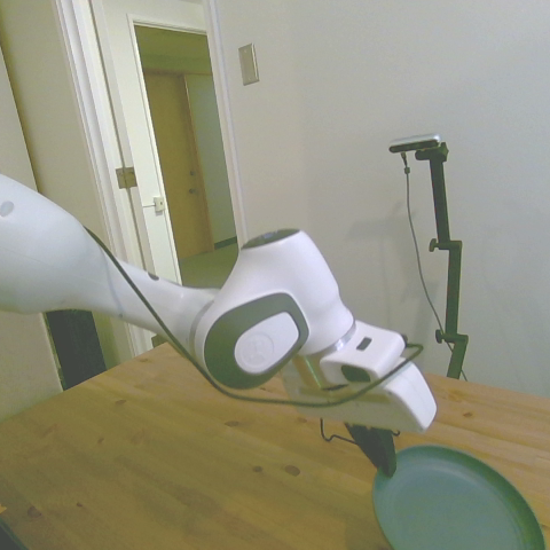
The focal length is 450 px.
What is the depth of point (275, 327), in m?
0.44
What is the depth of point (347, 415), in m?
0.55
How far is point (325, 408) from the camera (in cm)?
56.7
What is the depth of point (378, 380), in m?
0.47
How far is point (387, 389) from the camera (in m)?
0.46
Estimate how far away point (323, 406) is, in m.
0.57
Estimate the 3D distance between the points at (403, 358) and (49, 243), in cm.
36.0
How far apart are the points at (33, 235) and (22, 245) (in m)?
0.01
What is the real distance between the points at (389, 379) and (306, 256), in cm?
15.2
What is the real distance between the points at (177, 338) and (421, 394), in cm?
27.5
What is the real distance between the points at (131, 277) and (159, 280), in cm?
3.5
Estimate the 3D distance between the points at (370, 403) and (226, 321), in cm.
20.1
